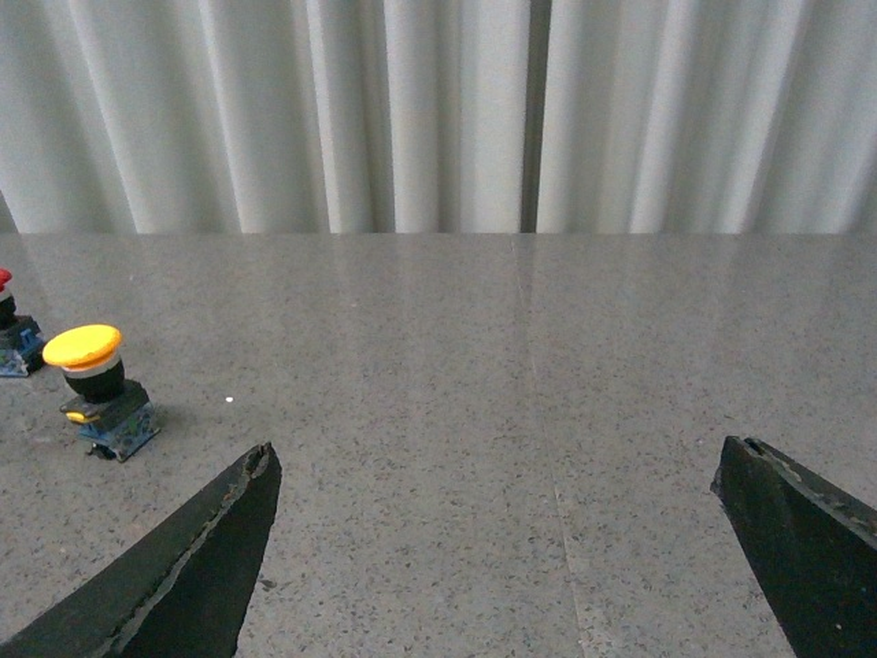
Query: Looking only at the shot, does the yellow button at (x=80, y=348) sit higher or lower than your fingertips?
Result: Higher.
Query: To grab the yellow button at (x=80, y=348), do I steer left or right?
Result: Left.
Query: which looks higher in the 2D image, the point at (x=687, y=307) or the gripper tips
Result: The point at (x=687, y=307).
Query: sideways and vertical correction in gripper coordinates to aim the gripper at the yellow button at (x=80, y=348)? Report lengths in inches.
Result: 8.0 in left, 3.3 in down.
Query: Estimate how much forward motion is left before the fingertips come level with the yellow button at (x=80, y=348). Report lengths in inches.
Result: 6.9 in.
